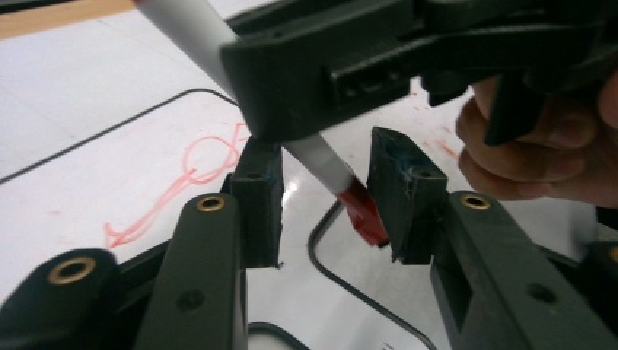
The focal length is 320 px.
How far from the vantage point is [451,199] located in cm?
7.6

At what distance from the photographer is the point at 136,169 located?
0.198m

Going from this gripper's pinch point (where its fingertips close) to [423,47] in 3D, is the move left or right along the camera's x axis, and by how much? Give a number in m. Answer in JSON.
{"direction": "right", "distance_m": 0.019}

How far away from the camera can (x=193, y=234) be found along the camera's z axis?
0.067 m

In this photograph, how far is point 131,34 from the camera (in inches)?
12.77

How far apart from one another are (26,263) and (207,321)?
0.515ft

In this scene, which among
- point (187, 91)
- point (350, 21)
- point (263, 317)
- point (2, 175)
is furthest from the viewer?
point (187, 91)

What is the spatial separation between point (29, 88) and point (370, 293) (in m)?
0.289

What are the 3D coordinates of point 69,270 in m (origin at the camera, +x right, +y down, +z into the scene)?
(-0.045, 0.018, 0.059)

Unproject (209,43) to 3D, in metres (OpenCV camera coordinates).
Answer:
(-0.022, -0.029, 0.069)

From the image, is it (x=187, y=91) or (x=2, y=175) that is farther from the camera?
(x=187, y=91)

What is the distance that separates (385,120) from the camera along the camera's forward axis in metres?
0.289

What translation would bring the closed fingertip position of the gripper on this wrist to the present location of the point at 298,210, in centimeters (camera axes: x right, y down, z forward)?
(-1.2, 2.7, 9.0)

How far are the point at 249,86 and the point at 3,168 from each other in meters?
0.213

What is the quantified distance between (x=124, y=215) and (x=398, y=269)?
0.520ft

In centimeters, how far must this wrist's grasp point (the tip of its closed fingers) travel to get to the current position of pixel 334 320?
8.9

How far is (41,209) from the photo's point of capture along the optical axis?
0.170 metres

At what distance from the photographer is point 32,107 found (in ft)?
0.748

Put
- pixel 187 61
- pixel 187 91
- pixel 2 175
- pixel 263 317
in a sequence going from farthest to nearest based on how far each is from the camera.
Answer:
pixel 187 61 > pixel 187 91 > pixel 2 175 > pixel 263 317

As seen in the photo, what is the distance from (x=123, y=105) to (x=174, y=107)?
1.55 inches

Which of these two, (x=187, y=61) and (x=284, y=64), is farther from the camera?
(x=187, y=61)

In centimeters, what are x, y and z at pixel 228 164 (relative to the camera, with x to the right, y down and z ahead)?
(-5.5, -0.8, 21.5)

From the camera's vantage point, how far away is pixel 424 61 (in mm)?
69

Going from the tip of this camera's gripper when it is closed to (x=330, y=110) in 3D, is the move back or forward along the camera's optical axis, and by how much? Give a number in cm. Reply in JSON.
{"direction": "back", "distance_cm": 3.7}

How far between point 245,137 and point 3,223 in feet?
0.466

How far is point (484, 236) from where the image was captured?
0.210 feet

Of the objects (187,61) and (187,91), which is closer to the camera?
(187,91)
